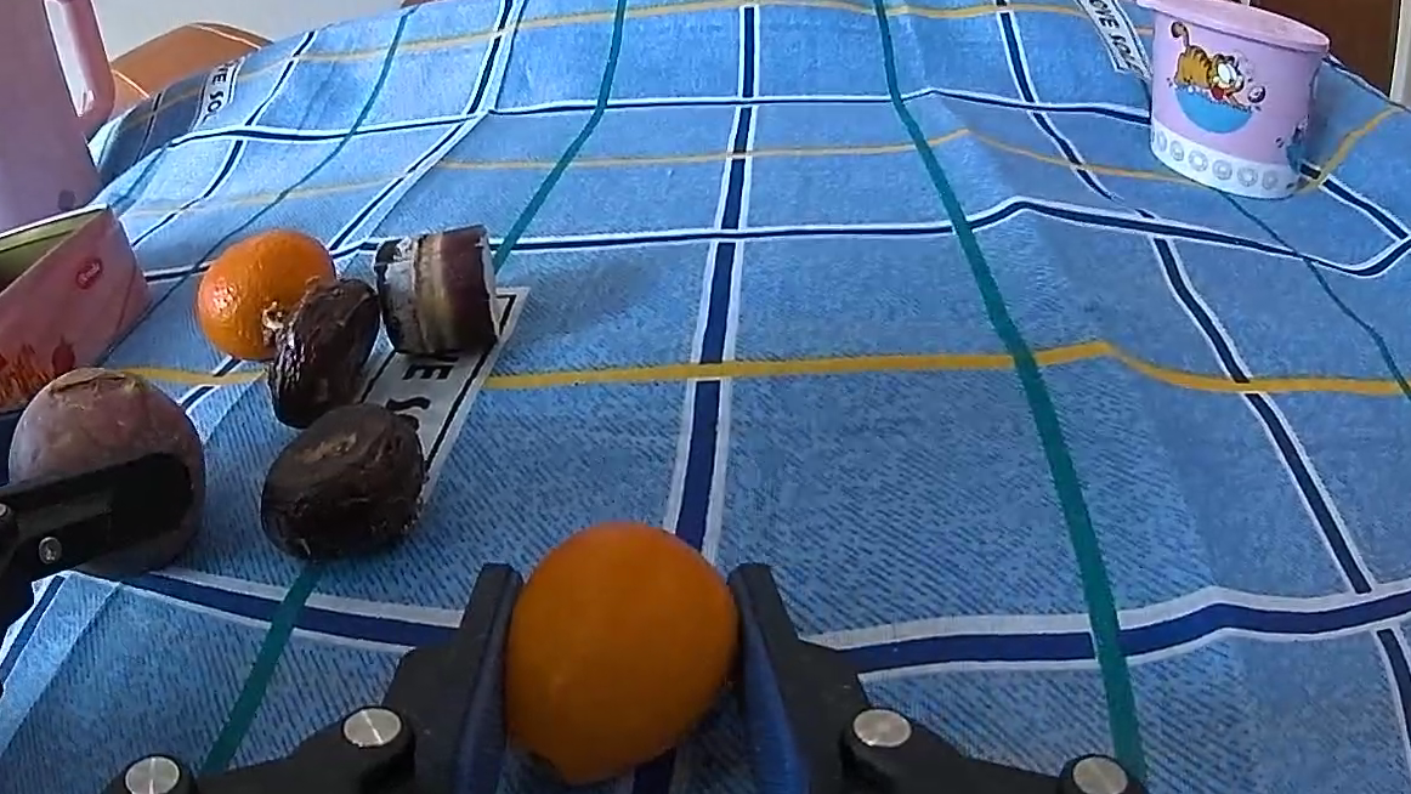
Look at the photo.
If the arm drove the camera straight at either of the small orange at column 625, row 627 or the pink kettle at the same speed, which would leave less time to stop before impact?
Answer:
The small orange
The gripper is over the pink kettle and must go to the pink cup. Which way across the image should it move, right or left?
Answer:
Right
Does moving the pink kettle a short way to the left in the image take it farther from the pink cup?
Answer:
Yes
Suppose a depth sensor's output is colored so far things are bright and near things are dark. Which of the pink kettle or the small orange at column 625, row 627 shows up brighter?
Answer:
The pink kettle
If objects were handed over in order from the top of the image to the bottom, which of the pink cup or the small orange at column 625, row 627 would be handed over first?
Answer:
The pink cup
